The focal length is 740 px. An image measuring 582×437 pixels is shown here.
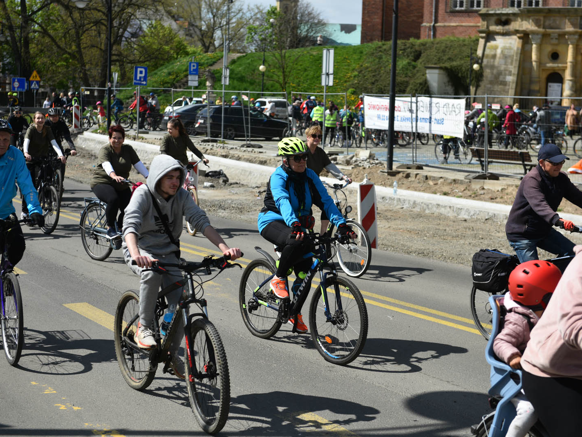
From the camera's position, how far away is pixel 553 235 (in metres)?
6.85

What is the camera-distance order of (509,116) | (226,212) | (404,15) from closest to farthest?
(226,212) → (509,116) → (404,15)

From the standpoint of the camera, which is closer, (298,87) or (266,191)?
(266,191)

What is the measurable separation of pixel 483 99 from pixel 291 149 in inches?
1456

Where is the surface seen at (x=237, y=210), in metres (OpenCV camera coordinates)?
(-1.15, -0.17, 15.95)

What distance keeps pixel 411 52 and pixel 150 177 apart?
53.0 meters

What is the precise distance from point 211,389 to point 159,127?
97.4ft

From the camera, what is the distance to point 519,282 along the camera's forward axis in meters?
3.43

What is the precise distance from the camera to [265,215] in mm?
6728

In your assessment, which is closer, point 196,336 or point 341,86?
point 196,336

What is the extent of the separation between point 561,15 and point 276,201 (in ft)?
148

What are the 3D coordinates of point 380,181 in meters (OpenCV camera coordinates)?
(2.32, -0.95, 19.27)

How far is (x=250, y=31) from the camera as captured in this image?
66.7 m

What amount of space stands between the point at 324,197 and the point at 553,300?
12.6 feet

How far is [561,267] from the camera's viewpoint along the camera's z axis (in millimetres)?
6160

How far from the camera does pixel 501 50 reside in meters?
49.6

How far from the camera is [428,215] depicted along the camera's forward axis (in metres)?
15.2

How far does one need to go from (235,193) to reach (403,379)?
13.7m

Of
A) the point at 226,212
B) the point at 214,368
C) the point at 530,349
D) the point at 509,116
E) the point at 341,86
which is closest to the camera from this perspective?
the point at 530,349

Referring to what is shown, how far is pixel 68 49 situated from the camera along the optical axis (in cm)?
5647

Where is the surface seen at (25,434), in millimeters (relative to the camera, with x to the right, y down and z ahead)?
(-1610, 1308, 4504)

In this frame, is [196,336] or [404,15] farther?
[404,15]

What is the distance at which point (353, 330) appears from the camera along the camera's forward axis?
586 centimetres
